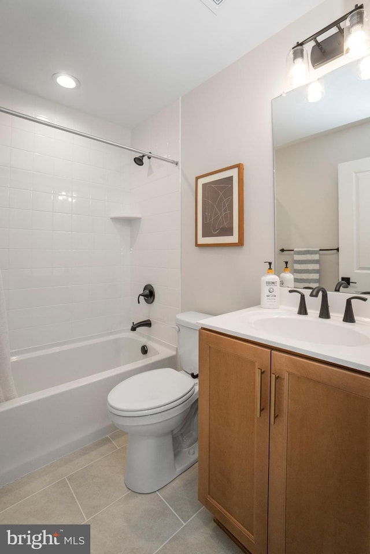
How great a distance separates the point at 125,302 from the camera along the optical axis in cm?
259

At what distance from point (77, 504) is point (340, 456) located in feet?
4.03

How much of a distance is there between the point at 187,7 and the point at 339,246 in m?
1.36

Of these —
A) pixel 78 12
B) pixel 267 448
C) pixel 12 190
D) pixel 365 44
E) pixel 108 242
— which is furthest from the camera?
pixel 108 242

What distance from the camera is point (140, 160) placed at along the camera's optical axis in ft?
7.45

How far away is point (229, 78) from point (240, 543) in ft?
7.86

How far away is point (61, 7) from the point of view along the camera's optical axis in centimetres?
129

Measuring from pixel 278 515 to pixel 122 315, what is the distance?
1.98 m

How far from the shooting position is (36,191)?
2.04 m

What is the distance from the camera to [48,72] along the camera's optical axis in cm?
175

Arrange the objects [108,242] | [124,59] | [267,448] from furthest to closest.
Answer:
[108,242] → [124,59] → [267,448]

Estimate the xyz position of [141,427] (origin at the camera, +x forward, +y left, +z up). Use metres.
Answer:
(1.25, 0.21, -0.71)

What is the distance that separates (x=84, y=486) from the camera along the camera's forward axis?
1354 millimetres

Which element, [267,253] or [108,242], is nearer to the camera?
[267,253]

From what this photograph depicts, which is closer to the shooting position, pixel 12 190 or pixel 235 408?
pixel 235 408

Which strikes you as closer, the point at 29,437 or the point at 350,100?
the point at 350,100

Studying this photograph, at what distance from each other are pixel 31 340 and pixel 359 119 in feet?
8.04

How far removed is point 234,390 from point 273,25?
1788 mm

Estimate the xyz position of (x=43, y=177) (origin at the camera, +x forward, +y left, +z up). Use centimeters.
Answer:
(207, 111, 78)

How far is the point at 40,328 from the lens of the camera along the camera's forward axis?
2092mm

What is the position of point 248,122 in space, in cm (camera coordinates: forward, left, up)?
(156, -37, 91)

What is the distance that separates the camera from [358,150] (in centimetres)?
117

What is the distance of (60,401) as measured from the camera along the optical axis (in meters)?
1.53
